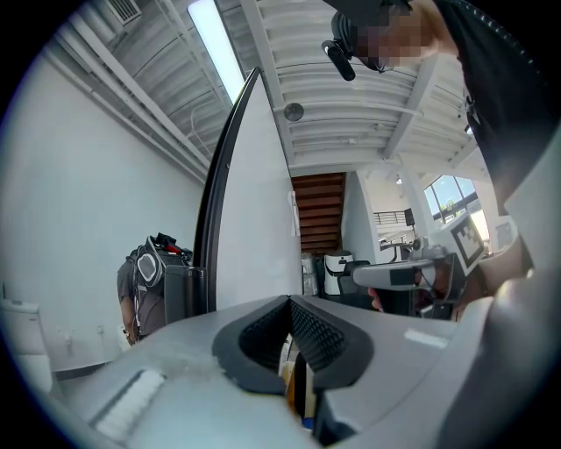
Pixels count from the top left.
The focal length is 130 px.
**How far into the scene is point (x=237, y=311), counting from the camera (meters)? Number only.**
0.078

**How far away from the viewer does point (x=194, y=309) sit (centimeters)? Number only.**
7.3

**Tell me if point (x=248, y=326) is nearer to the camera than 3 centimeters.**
no

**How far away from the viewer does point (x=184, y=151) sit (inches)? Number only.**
57.8

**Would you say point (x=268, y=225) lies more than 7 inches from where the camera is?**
yes

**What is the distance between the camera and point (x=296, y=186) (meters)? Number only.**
2.553

